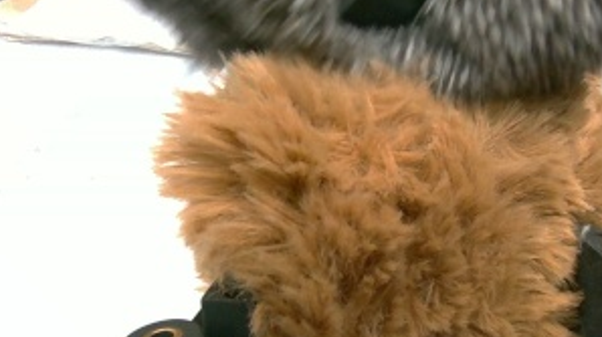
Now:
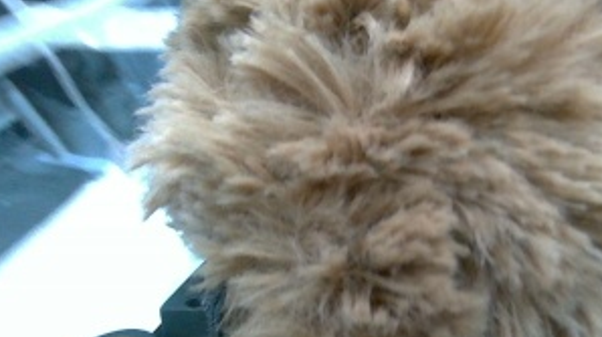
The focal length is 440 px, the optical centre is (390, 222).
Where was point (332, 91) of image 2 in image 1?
moved
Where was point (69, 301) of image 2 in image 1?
out of view
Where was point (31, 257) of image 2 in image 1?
out of view
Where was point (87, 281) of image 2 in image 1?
out of view
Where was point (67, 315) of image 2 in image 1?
out of view
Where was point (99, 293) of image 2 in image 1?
out of view
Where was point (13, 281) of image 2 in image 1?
out of view
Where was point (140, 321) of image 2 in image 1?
out of view
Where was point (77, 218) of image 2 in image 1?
out of view
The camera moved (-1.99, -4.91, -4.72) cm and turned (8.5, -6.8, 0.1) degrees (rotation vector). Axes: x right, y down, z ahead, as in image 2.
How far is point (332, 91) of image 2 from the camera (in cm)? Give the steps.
Match in image 1: it moved, so can't triangulate
Depth ~ 5.8 cm
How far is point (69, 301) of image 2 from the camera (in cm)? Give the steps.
Match in image 1: out of view, so can't triangulate
Depth ~ 33.8 cm
